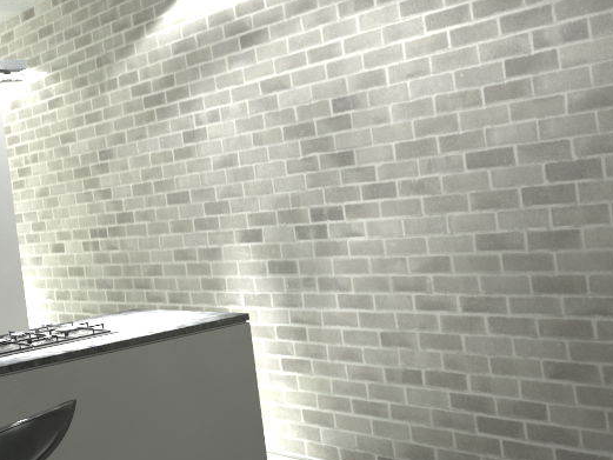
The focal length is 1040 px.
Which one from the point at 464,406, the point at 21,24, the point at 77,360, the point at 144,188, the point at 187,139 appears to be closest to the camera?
the point at 77,360

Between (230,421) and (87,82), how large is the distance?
361cm

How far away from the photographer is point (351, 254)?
513 cm

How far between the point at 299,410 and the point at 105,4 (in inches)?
115

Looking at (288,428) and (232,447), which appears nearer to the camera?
(232,447)

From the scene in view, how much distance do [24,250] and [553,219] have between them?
16.6 ft

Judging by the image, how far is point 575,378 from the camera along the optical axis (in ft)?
13.8

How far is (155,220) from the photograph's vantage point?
6.51m

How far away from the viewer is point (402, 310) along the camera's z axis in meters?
4.90

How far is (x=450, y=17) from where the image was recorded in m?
4.45

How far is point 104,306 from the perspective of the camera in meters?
7.18

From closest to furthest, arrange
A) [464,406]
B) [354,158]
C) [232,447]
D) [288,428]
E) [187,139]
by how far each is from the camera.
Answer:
[232,447] < [464,406] < [354,158] < [288,428] < [187,139]

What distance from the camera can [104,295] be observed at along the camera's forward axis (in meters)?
7.16

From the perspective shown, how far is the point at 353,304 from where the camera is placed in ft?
16.9

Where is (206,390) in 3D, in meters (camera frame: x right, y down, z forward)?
(-0.38, 0.61, 3.98)

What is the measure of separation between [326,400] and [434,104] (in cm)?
171

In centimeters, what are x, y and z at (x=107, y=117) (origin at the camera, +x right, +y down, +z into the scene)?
(-132, -75, 682)

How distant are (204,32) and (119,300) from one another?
6.85 feet

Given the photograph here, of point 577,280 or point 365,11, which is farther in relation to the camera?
point 365,11

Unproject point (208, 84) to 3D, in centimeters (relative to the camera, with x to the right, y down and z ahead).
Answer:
(-55, -83, 588)

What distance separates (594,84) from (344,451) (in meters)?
2.35

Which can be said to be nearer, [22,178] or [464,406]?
[464,406]

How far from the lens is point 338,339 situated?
529 centimetres
